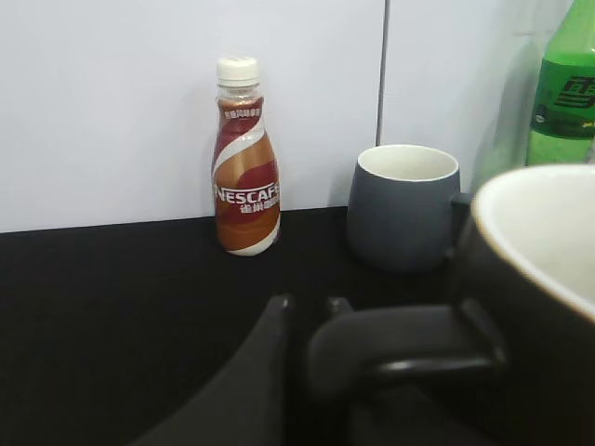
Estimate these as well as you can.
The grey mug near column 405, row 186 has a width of 0.08 m.
